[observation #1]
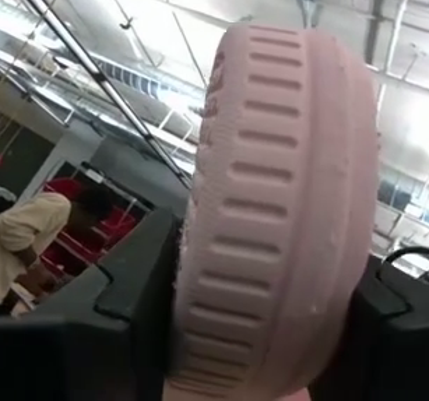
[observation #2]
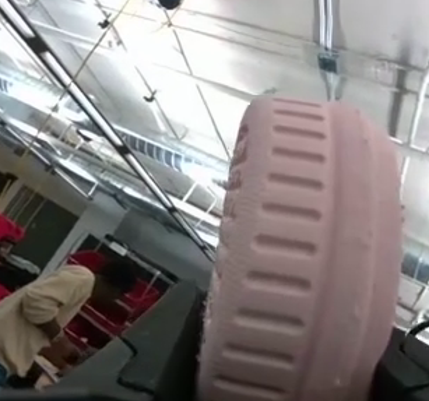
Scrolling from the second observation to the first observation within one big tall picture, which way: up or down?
down
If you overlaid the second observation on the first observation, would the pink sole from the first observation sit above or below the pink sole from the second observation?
above
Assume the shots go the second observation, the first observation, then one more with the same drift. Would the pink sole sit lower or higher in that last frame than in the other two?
higher
